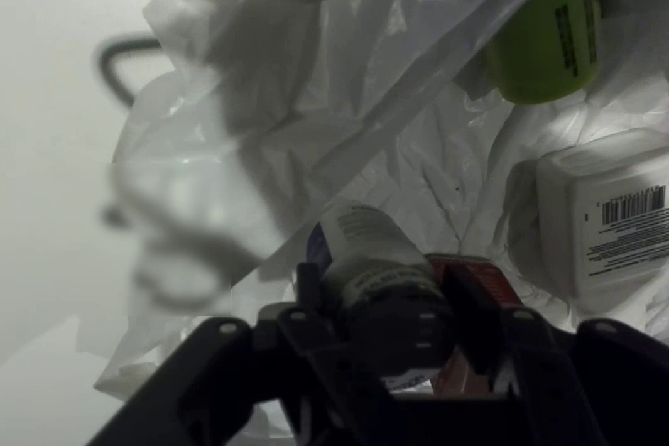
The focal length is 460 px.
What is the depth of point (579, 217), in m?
0.208
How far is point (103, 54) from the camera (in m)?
0.201
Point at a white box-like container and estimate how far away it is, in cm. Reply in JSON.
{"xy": [616, 181], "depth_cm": 19.9}
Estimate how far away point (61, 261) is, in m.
0.252
